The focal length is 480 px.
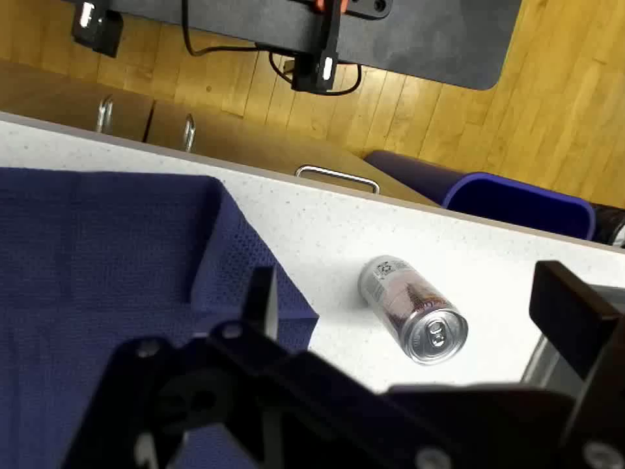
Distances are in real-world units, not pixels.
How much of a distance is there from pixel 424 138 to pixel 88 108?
0.936 meters

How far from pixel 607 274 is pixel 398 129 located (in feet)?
2.857

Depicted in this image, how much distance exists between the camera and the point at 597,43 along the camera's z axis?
1432 millimetres

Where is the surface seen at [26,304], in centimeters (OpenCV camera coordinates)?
(-22.7, 5.6, 37.9)

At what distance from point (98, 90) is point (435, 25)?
76.4cm

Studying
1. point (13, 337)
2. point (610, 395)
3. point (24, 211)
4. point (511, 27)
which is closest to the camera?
point (610, 395)

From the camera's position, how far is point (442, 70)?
498 millimetres

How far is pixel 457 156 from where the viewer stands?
142.9cm

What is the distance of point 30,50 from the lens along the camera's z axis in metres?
1.067

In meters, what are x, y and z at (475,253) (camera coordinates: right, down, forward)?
(0.170, 0.020, 0.493)

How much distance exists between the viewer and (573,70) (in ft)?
4.723

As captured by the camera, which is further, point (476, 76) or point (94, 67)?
point (94, 67)

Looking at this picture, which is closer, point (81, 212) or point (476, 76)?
point (81, 212)

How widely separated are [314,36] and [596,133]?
143.9 cm

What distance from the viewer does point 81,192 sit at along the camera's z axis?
36.3 cm

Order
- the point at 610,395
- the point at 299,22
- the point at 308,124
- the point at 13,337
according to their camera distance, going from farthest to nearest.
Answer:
the point at 308,124
the point at 299,22
the point at 13,337
the point at 610,395

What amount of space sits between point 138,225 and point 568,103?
149.5 centimetres

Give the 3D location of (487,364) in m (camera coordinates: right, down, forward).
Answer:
(0.204, 0.151, 0.553)

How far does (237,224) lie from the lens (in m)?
0.381

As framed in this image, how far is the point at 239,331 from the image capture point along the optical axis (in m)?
0.112

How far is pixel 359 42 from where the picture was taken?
0.465 meters

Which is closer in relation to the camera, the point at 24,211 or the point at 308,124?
the point at 24,211

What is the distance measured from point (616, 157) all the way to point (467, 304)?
1425 mm
